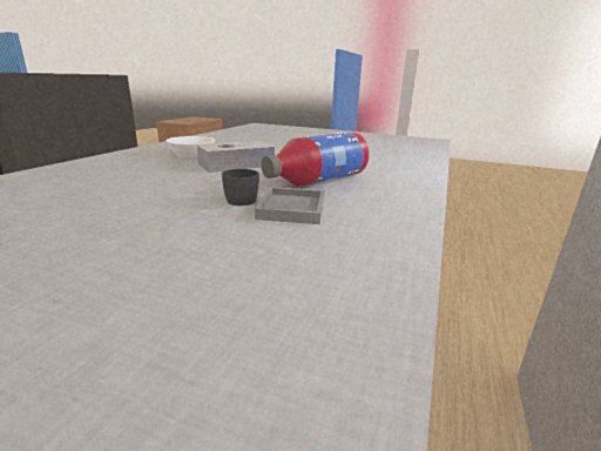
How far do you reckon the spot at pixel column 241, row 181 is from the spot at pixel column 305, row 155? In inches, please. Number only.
4.3
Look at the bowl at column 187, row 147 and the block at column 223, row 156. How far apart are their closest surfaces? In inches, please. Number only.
0.8
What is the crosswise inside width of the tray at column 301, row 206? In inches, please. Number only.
2.5
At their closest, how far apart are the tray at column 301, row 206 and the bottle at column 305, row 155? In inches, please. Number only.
0.6
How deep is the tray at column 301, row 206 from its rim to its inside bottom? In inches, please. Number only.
0.3
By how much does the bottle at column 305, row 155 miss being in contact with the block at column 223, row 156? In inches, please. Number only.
3.2
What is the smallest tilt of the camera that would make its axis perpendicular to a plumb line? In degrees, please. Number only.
23
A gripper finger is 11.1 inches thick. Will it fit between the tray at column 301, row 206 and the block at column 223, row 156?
No
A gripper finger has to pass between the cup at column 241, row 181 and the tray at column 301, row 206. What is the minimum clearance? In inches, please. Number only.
0.4
